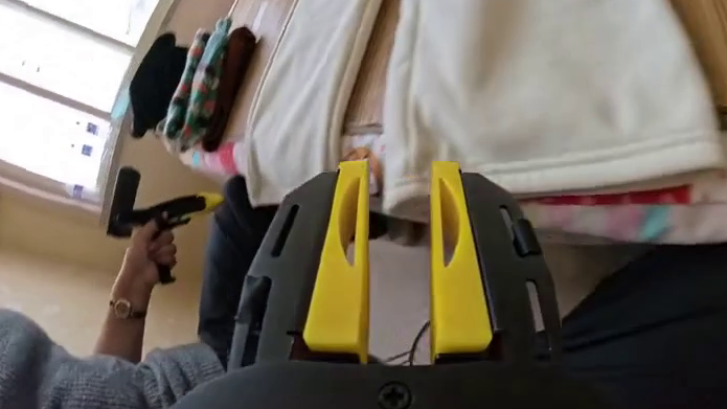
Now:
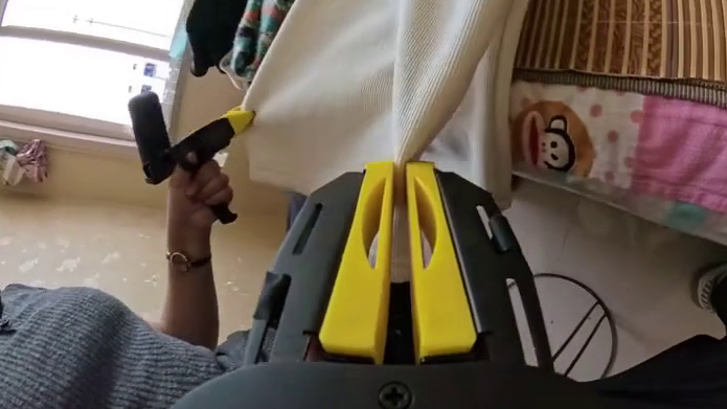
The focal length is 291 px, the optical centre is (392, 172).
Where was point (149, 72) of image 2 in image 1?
[91, 131]
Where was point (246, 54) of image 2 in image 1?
[177, 121]
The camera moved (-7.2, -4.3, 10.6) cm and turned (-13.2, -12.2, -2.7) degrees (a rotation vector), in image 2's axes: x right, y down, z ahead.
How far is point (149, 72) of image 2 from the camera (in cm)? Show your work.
Match in image 1: (91, 131)
Lens distortion: too large to triangulate
Depth by eye ≈ 115.9 cm
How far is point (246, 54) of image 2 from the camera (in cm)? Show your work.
Match in image 1: (177, 121)
Lens distortion: too large to triangulate
Depth by eye ≈ 50.7 cm
